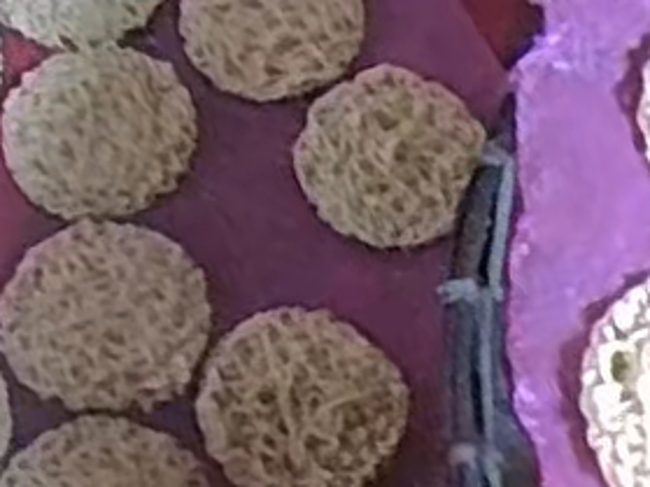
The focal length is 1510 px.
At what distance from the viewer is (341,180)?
1.960 ft

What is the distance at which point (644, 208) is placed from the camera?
38.2 centimetres

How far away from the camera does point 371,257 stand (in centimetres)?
59.3

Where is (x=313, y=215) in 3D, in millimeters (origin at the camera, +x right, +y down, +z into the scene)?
(-5, -11, 596)

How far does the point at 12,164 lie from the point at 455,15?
0.20m

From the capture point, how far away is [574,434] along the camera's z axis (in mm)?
351

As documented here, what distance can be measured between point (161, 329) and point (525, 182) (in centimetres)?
22.0

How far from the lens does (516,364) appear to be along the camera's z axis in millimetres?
357

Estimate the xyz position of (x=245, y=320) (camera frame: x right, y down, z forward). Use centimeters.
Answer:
(-3.0, 2.9, 57.2)

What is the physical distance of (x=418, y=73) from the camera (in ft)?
2.06

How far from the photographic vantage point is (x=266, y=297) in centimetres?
57.9

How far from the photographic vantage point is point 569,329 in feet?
1.20

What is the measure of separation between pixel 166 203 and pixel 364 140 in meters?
0.08

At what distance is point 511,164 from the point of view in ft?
1.25

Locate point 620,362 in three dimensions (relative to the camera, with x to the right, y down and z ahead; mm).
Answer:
(68, 28, 352)

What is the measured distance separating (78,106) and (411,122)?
0.434 feet

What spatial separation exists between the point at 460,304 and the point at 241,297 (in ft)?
0.74

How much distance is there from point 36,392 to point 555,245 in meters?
0.24
